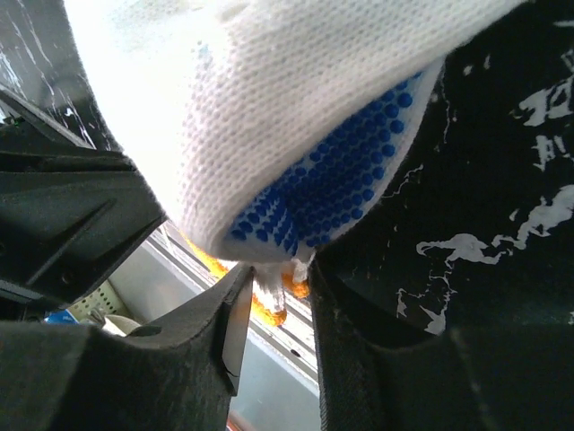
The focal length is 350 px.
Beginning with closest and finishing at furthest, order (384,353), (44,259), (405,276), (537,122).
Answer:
(384,353), (537,122), (405,276), (44,259)

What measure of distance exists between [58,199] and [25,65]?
0.23 m

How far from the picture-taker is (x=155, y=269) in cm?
35.9

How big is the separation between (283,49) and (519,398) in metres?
0.06

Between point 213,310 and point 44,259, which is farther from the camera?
point 44,259

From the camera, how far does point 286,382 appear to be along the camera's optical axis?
0.26 metres

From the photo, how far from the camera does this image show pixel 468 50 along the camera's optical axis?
0.07 meters

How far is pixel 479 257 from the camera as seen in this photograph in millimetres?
93

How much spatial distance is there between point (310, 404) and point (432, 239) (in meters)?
0.20

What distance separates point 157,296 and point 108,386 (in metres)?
0.43

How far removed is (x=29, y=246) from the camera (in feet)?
0.47

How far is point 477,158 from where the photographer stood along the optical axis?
0.260ft

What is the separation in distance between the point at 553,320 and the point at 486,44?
0.229 ft

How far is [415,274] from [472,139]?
0.05 m

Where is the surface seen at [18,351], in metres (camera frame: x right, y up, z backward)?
(-0.024, -0.012, -0.031)

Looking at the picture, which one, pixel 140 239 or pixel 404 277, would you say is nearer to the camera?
pixel 404 277

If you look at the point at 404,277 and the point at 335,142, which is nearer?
the point at 335,142

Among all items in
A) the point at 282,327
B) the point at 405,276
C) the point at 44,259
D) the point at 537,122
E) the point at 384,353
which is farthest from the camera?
the point at 282,327

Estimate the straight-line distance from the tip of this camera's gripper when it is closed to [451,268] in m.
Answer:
0.07

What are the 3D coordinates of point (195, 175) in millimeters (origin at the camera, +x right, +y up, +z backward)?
(-17, 8, -65)

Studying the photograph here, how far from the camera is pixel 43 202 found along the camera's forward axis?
134mm

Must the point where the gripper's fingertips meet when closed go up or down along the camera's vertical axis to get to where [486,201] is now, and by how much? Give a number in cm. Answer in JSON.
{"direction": "up", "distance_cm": 2.4}

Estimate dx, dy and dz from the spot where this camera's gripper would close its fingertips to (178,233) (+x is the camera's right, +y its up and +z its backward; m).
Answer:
(-0.076, 0.010, -0.105)

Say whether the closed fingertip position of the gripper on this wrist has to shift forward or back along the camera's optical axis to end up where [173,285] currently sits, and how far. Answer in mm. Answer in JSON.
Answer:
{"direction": "forward", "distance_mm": 195}

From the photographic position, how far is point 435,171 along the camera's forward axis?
0.291ft

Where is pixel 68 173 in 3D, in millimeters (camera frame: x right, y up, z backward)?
(-85, 18, -135)

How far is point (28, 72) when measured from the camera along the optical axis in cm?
28.9
